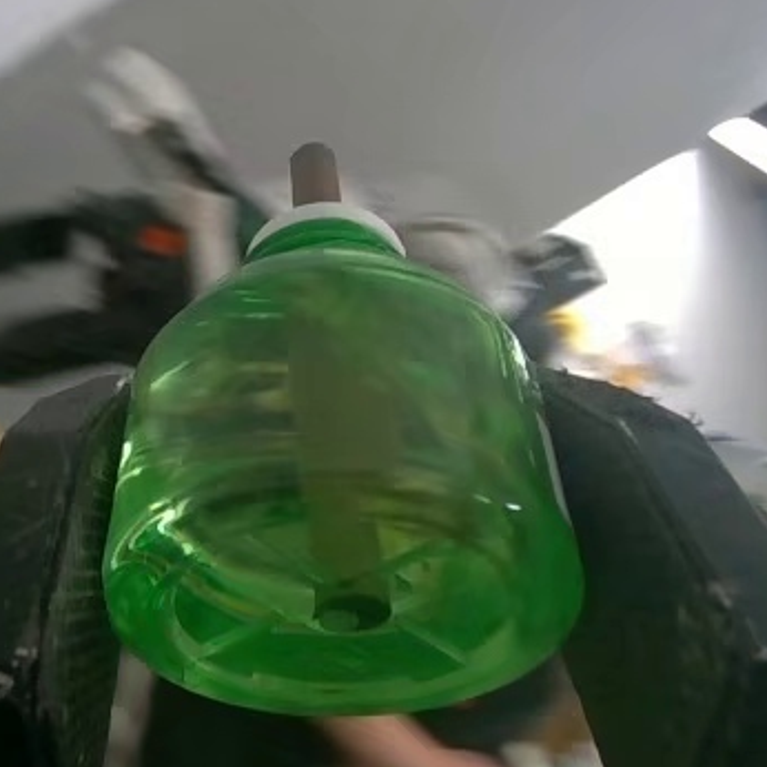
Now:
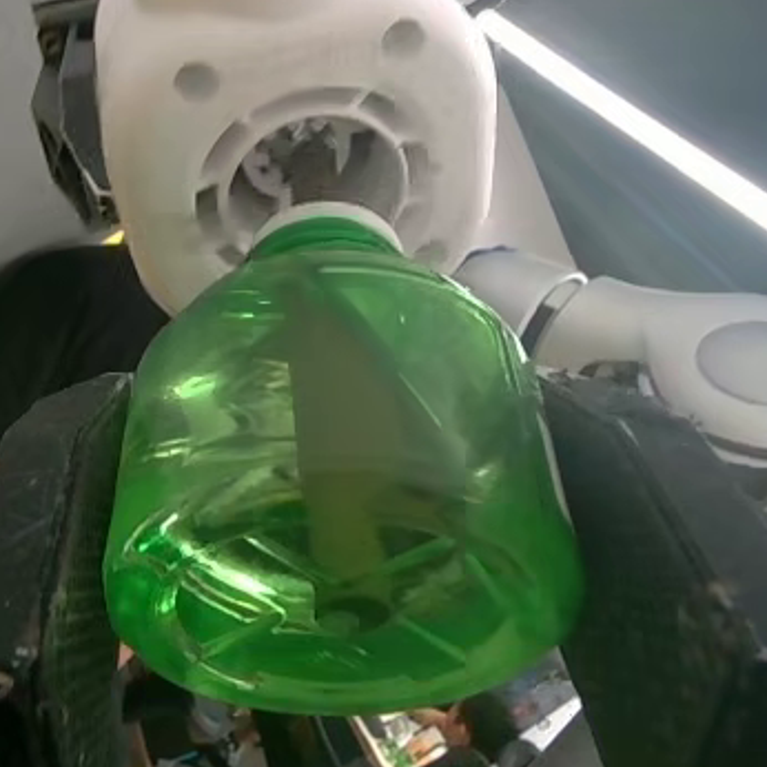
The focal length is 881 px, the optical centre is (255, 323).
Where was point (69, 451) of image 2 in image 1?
on the gripper
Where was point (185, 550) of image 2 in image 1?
moved
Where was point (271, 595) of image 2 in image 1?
moved
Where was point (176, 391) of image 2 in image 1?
on the gripper
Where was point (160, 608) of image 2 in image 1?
on the gripper
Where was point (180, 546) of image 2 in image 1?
moved
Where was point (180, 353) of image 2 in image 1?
on the gripper
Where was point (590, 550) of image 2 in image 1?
on the gripper
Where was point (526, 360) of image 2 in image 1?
on the gripper
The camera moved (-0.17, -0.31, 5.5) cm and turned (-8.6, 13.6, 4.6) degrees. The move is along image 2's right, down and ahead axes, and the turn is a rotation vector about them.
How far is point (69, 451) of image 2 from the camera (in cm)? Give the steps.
In image 1: it moves with the camera, so can't triangulate
Depth by eye ≈ 7.6 cm
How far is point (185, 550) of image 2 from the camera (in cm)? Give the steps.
In image 1: it moved, so can't triangulate
Depth by eye ≈ 7.3 cm
